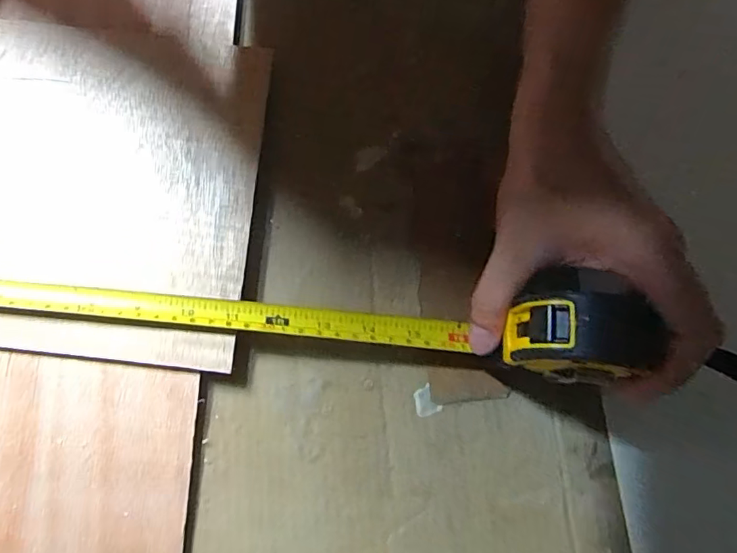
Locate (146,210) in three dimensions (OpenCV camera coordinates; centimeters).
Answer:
(-13.0, -3.8, 28.3)

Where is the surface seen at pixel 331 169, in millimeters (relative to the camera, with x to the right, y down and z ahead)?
(-26, -69, 335)

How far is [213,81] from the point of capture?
0.310 meters

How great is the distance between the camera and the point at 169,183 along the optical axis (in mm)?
289

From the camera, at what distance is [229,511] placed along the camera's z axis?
0.266 meters

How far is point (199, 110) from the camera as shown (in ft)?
0.994

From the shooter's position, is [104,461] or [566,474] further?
[566,474]

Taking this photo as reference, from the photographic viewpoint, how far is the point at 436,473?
0.961ft

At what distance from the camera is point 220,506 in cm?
26.6

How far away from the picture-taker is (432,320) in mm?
297

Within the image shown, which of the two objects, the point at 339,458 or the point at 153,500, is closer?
the point at 153,500

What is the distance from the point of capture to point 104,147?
0.288m

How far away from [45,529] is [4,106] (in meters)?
0.247

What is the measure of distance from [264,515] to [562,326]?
181 millimetres

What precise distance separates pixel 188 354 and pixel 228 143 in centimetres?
12.8

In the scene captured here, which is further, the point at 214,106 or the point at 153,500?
the point at 214,106

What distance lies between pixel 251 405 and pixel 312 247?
4.04 inches

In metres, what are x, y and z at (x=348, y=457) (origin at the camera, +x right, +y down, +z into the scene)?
(-0.013, 0.102, 0.286)

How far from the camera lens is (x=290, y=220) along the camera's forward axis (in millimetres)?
318

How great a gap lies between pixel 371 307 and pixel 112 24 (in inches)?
9.59

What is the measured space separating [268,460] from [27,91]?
0.265 meters
